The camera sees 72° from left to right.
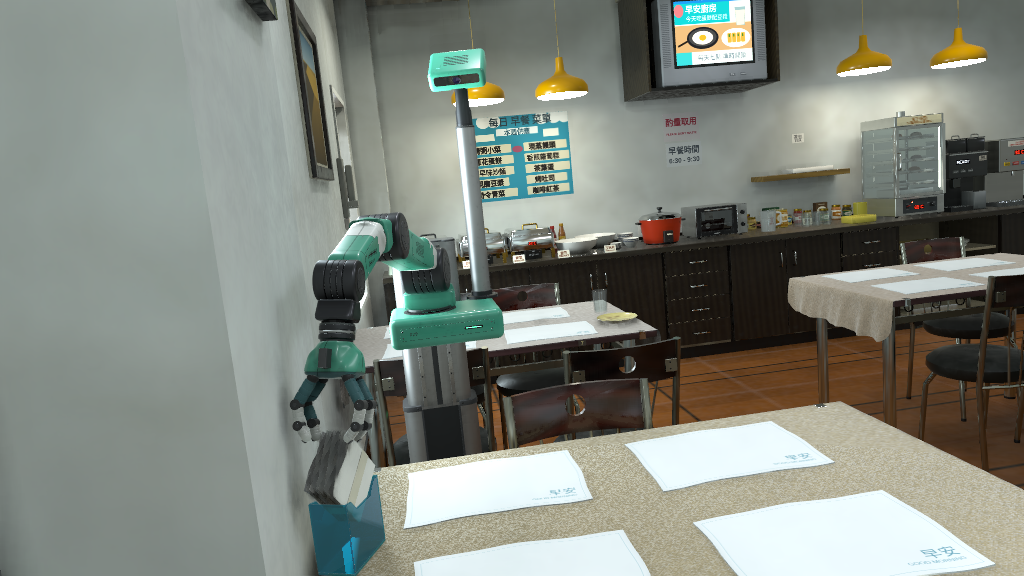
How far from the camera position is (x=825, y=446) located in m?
1.49

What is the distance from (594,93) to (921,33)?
107.35 inches

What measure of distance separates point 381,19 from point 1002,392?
14.846 feet

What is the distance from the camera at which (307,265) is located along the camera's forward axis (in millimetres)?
2339

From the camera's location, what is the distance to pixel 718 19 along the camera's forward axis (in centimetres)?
481.7

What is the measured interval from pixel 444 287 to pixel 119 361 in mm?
1013

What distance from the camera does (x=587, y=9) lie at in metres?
5.23

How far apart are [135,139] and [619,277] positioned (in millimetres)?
4213

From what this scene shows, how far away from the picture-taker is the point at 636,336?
2.71 metres

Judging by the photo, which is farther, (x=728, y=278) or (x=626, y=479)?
(x=728, y=278)

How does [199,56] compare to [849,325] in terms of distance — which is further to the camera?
[849,325]

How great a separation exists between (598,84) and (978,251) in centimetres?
322.6

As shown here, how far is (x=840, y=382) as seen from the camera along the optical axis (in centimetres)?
421.7

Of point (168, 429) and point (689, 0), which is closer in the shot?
point (168, 429)

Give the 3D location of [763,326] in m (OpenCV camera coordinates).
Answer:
(1.812, 0.277, 5.072)

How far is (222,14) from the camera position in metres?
1.04

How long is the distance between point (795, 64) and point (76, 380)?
5718 millimetres

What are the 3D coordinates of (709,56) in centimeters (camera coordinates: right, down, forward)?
(135.9, -159.3, 484.2)

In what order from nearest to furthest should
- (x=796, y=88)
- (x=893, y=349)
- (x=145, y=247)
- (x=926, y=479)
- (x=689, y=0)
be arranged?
1. (x=145, y=247)
2. (x=926, y=479)
3. (x=893, y=349)
4. (x=689, y=0)
5. (x=796, y=88)

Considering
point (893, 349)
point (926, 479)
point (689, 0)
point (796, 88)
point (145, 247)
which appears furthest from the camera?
point (796, 88)

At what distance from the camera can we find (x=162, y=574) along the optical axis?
0.90 meters

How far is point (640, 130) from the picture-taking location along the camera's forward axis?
5403 mm

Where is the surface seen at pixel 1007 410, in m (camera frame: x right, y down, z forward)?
(2.492, 0.616, 3.540)
